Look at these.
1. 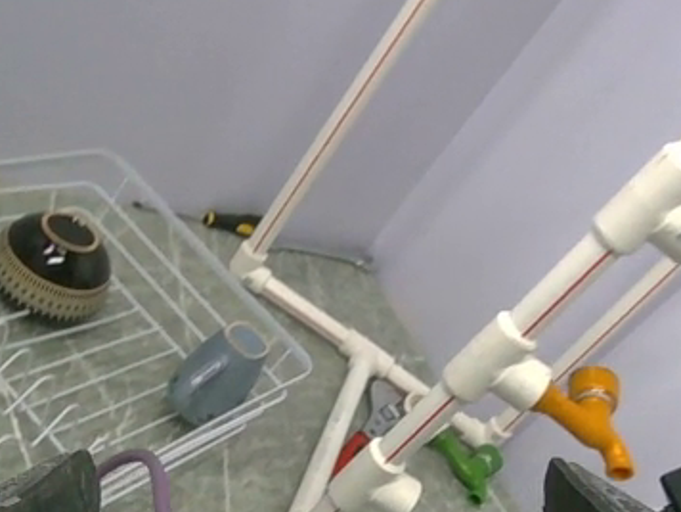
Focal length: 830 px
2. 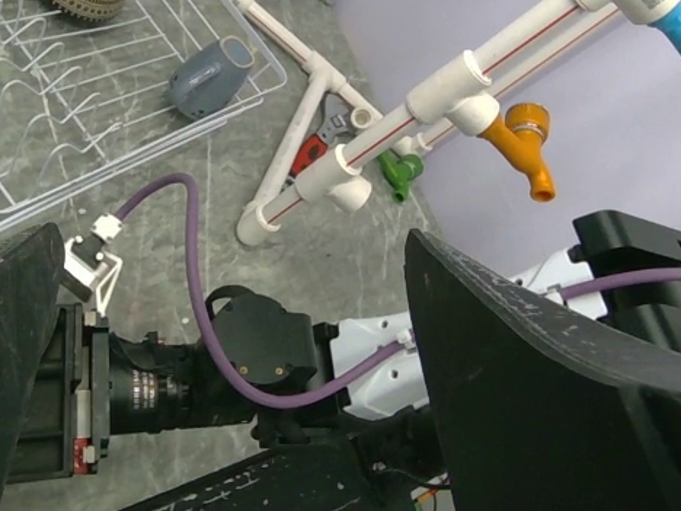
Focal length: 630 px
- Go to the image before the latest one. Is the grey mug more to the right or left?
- Left
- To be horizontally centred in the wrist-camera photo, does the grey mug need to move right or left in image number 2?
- Right
